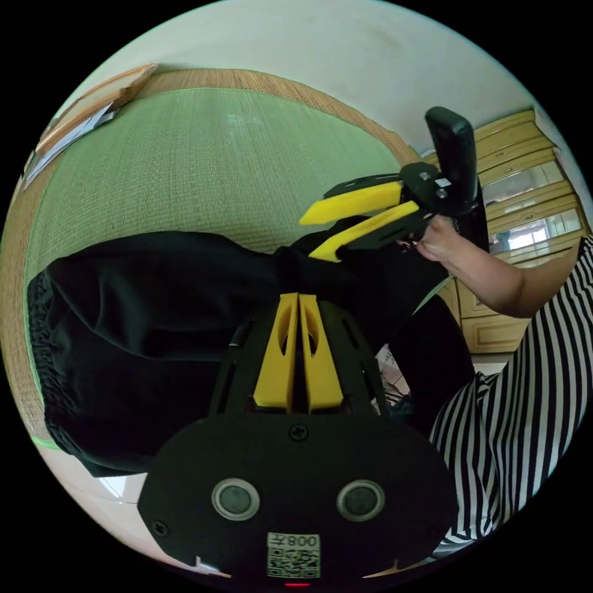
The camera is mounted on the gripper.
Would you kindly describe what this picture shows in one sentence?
A fisheye view shows two black grippers with yellow fingers over a black garment on a green woven mat, with a person in a striped top holding one of the grippers on the right.
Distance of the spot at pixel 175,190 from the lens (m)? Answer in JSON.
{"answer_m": 0.171}
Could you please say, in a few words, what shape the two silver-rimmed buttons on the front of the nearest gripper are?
Round, like circles
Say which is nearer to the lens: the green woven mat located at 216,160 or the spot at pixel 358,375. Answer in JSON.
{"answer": "spot at pixel 358,375"}
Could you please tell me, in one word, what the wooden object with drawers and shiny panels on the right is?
Cabinet
